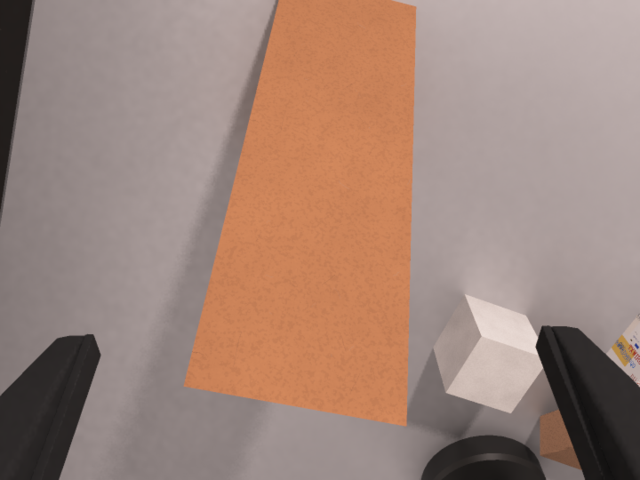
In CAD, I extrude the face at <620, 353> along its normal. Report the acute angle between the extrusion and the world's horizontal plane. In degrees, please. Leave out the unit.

0

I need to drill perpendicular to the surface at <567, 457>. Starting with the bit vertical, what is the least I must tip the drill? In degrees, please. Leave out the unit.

31

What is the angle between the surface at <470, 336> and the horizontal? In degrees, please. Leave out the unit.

90

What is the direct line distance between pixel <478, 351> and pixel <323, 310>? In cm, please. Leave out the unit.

18.2

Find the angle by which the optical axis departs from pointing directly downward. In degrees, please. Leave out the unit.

27

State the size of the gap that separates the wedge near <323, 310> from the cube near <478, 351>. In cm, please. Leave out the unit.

9.9

